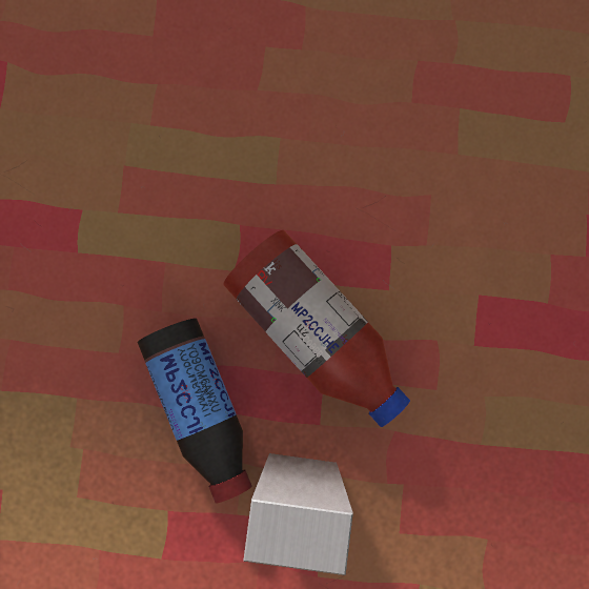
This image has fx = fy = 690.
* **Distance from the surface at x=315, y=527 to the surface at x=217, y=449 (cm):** 16 centimetres
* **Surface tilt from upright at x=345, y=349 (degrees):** 85°
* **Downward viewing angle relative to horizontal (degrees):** 84°
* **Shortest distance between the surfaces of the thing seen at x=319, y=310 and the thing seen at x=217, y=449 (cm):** 3 centimetres
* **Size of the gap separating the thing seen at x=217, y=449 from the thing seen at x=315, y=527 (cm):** 1 centimetre
